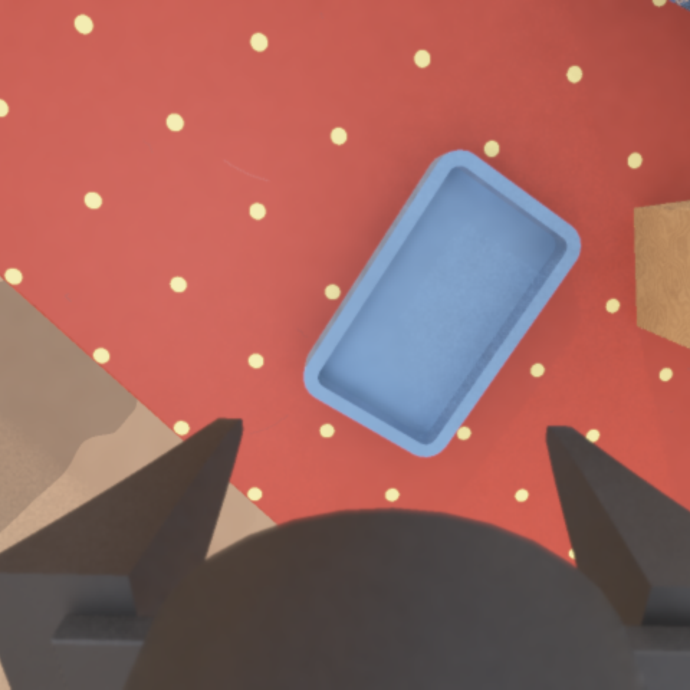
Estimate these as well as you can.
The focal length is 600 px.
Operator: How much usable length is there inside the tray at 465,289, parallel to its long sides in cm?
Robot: 13.2 cm
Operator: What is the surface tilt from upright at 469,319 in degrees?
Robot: 90 degrees
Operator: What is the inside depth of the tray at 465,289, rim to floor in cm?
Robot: 1.6 cm
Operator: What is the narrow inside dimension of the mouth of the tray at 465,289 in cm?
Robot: 7.4 cm
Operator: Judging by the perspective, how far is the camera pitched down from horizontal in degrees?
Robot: 76 degrees
